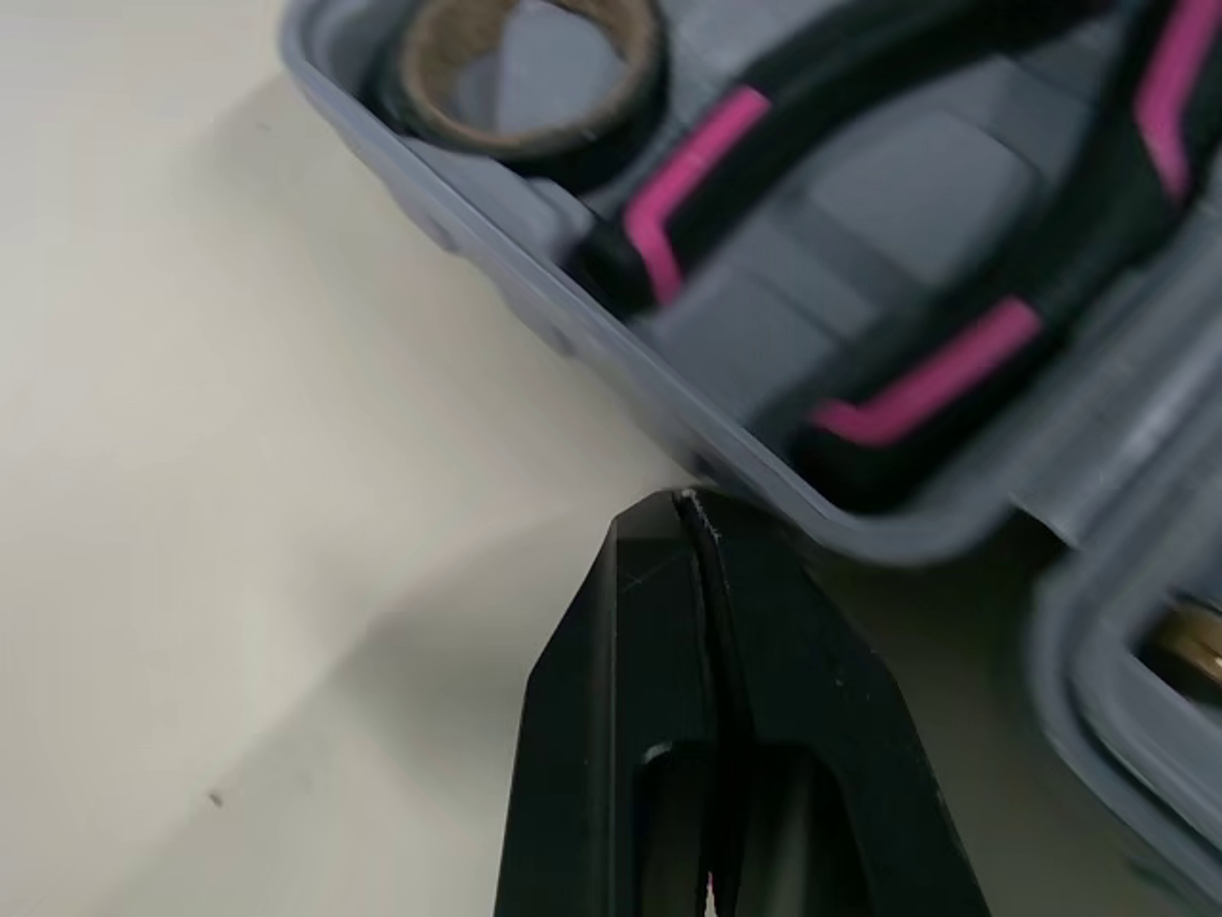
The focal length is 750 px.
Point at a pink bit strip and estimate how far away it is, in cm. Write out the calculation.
Position in the image: (1012, 323)
Edge pixels: (837, 435), (1039, 319)
Size in pixels = sqrt((1039 - 837)^2 + (435 - 319)^2) = 233 px
Real size ≈ 2.6 cm
Distance from the camera = focal length * real size / size in pixels = 750 * 2.6 / 233 = 8.4 cm
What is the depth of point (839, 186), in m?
0.110
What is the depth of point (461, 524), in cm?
10.4
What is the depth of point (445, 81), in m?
0.116
